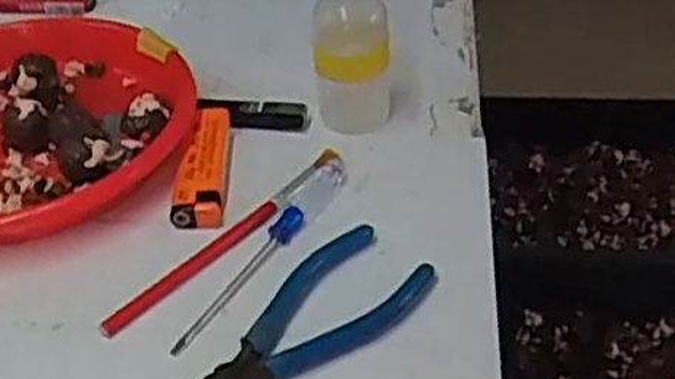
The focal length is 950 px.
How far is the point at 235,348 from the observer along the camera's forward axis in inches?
14.56

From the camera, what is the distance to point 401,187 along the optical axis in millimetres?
450

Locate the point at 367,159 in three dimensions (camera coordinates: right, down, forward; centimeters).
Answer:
(1.5, -1.5, 46.2)

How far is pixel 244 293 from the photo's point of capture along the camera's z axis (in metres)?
0.40

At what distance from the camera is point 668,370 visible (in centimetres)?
94.0

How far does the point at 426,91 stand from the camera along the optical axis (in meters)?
0.51

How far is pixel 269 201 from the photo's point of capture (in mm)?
429

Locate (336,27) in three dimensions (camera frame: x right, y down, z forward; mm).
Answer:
(0, -79, 459)

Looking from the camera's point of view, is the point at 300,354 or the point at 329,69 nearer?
the point at 300,354

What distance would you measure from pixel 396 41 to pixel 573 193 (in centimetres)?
67.1

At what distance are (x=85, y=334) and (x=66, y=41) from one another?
20.7 cm

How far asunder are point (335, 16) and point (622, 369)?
2.042 feet

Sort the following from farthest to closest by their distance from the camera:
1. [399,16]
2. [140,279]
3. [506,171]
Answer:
[506,171] > [399,16] > [140,279]

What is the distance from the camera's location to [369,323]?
375 mm

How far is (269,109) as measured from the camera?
0.49 meters

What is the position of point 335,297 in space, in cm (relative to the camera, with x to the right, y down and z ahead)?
(-0.1, 4.5, 39.4)

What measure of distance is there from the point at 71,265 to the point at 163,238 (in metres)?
0.04

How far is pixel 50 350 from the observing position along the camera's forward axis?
37.8 centimetres

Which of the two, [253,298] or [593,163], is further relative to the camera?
[593,163]

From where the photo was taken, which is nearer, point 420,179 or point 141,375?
point 141,375

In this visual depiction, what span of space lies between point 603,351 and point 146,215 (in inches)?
26.35

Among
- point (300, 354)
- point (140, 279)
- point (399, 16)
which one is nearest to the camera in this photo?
point (300, 354)

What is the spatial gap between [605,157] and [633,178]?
0.149 feet
